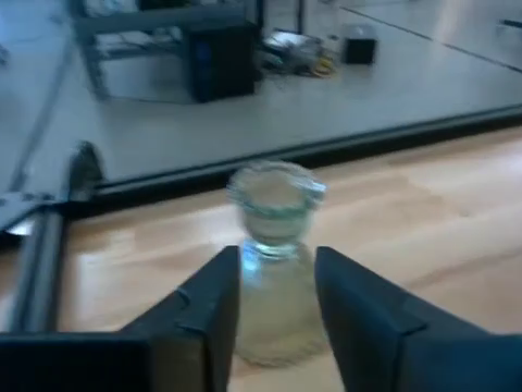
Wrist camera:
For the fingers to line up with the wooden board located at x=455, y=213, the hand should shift 15 cm right.
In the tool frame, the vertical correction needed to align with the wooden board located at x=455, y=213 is 5 cm down.
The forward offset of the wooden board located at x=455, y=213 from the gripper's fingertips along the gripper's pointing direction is 15 cm.
